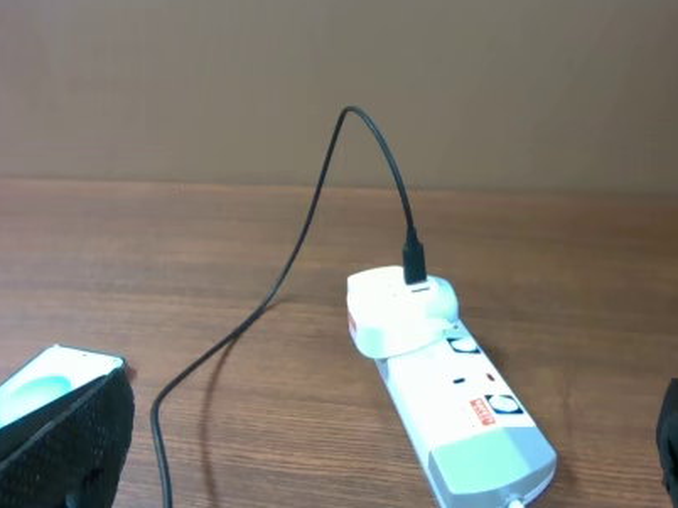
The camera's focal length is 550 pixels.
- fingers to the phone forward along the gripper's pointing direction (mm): 210
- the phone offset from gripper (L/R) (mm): 225 left
